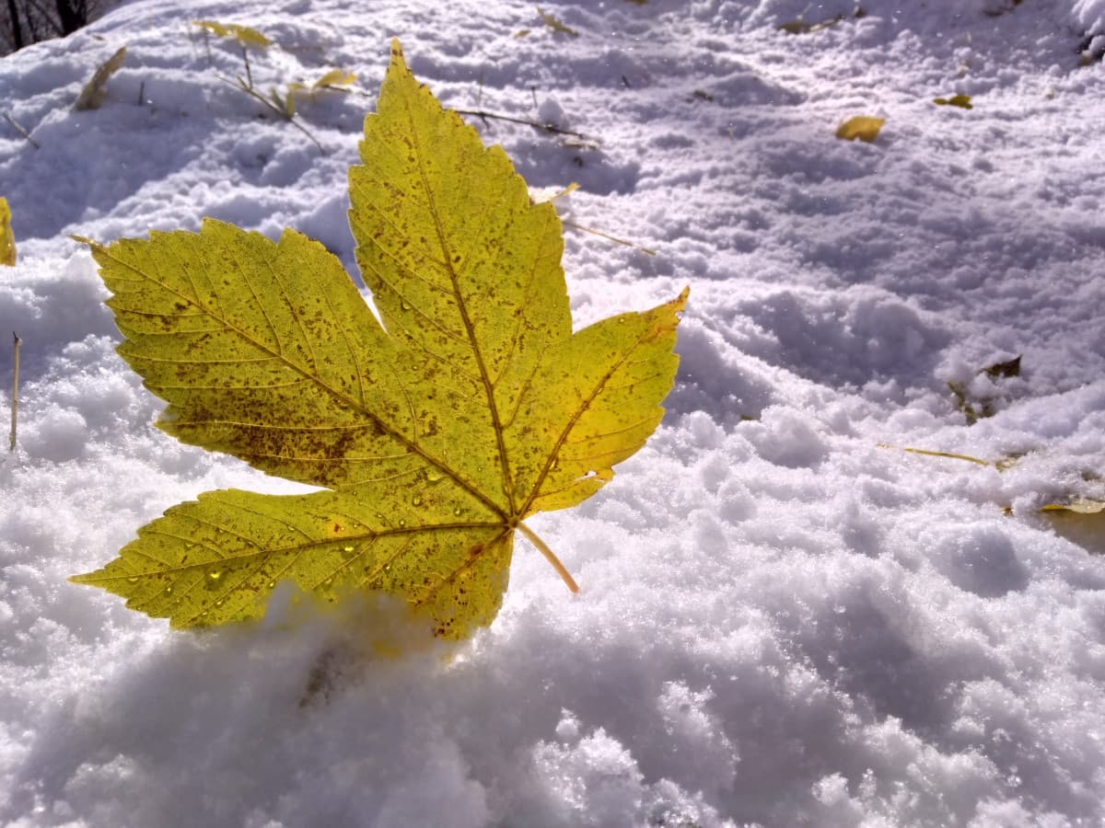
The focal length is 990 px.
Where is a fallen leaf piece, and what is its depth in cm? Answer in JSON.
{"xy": [378, 386], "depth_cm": 17.7}
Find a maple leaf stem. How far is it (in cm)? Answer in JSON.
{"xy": [549, 557], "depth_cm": 18.5}
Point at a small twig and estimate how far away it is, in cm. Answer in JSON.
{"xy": [524, 121], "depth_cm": 45.7}
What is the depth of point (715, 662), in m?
0.189
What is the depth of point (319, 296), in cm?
17.3
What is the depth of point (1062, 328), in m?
0.319
